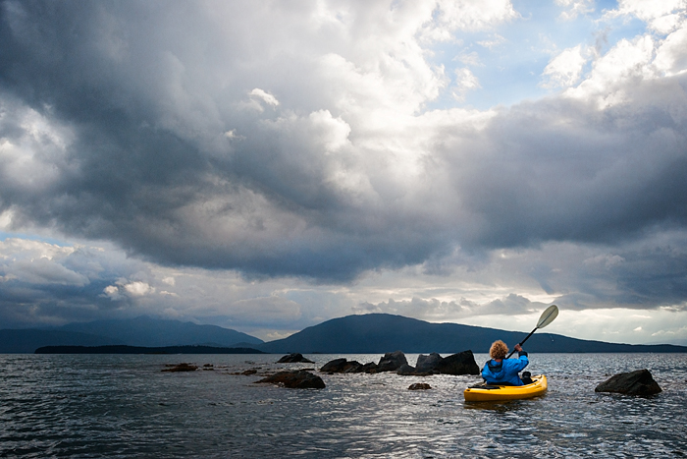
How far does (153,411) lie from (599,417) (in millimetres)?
21568

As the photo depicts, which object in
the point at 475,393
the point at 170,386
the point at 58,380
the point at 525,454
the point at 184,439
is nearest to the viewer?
the point at 525,454

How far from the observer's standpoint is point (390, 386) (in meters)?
38.2

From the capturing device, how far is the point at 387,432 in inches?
620

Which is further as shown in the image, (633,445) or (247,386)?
(247,386)

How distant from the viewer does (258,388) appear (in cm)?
3603

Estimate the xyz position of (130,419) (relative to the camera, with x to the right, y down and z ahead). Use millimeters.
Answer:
(-9724, 8629, 19797)

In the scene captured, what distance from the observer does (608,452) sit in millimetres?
12961

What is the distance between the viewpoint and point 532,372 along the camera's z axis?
65312 millimetres

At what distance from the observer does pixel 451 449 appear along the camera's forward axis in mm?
13039

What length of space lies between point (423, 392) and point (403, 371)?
2844 centimetres

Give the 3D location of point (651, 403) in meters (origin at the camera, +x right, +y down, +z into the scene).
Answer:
(17.95, 10.14, 25.36)

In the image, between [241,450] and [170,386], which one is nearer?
[241,450]

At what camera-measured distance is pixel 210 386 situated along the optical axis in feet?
126

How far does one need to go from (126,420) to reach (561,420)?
63.3 feet

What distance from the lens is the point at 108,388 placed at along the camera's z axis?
36.0m

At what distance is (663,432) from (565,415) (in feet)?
15.3

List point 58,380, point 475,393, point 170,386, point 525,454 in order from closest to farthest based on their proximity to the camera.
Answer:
point 525,454 → point 475,393 → point 170,386 → point 58,380

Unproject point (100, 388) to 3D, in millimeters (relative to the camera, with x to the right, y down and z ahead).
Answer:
(-20087, 13148, 35938)

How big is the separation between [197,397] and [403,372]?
35819 millimetres

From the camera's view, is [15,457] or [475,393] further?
[475,393]

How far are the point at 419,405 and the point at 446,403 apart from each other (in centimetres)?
189

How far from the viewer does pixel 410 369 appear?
60.0 metres
